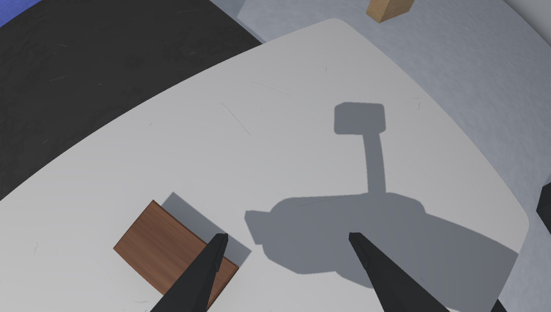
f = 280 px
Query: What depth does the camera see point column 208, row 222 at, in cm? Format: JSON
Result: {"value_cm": 20.6}
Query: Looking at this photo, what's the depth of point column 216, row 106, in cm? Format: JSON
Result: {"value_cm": 25.5}
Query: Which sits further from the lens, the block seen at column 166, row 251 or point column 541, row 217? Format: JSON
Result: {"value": "point column 541, row 217"}
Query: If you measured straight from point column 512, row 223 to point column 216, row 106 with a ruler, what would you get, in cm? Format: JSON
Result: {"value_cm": 35.8}
